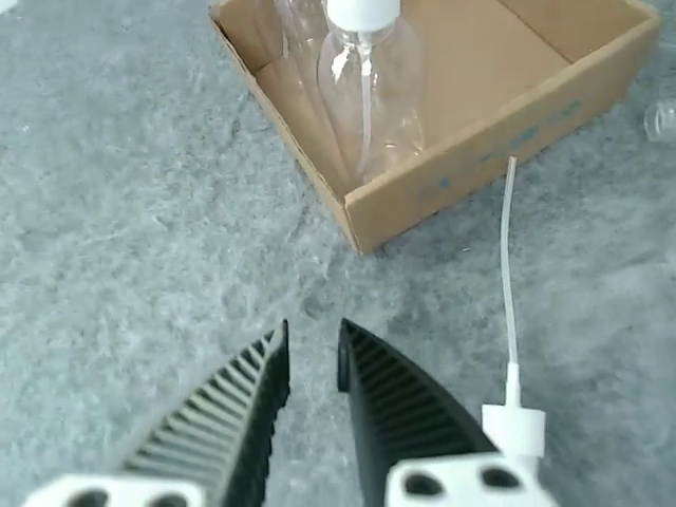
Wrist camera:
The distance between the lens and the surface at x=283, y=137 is 26.5 cm.
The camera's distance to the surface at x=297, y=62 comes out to 29.8 cm.
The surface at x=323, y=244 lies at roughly 24.6 cm from the camera.
